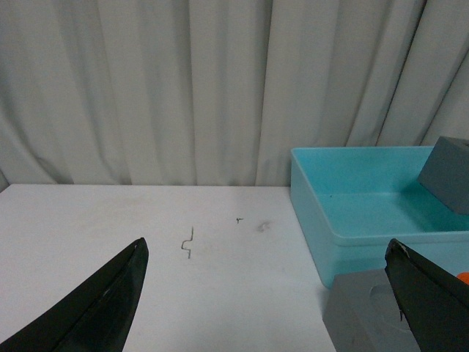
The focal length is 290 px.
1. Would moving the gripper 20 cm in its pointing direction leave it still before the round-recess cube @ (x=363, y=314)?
nope
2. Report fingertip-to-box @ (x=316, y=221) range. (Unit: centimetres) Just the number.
32.1
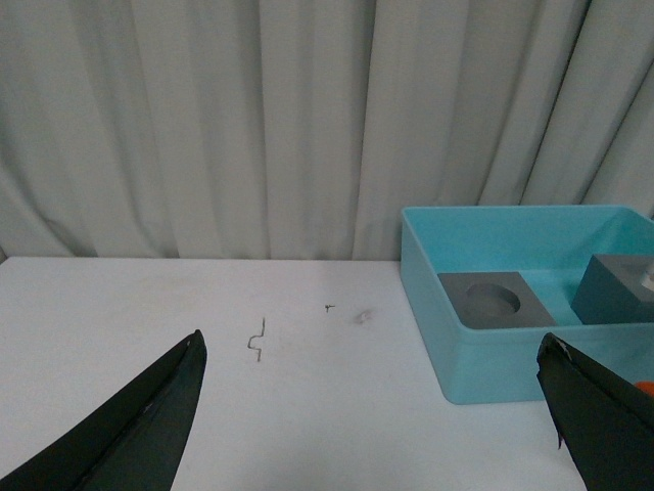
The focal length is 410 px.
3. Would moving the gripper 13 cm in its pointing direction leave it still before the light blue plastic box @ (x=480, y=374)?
yep
